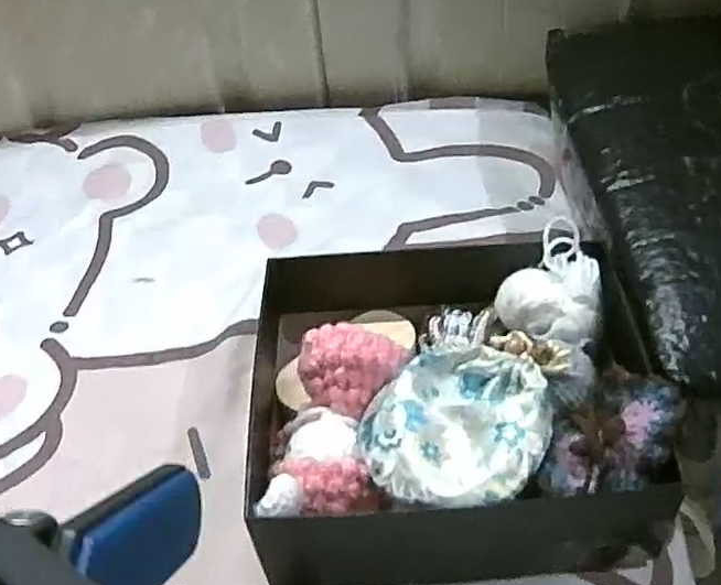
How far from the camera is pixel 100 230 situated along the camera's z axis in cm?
60.4

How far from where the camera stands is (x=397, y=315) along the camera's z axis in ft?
1.583

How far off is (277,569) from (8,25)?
52.0 centimetres

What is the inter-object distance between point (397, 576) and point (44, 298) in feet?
1.090

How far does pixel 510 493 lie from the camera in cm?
34.0

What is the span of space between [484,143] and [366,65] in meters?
0.121

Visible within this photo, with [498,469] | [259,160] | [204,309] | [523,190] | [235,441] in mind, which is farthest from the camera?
[259,160]

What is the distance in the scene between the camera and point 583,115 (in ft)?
1.737

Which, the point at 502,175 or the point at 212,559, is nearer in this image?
the point at 212,559

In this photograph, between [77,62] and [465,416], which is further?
[77,62]

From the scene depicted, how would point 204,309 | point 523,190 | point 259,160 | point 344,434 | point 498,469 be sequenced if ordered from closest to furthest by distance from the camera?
1. point 498,469
2. point 344,434
3. point 204,309
4. point 523,190
5. point 259,160

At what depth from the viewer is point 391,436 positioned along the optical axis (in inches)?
14.48

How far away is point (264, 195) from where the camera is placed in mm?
616

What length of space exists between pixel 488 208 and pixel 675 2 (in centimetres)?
24.1

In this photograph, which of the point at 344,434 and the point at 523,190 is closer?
the point at 344,434

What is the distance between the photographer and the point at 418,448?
0.360 metres

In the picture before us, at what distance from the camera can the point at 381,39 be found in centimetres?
64.4

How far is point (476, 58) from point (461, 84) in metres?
0.027

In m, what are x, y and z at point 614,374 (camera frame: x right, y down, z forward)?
(0.123, 0.040, 0.383)

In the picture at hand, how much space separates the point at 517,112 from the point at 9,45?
0.446 meters

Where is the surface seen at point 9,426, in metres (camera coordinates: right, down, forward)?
(-0.221, 0.084, 0.474)

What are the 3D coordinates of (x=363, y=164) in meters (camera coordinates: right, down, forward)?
(0.001, -0.099, 0.630)

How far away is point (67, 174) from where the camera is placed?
0.660 metres
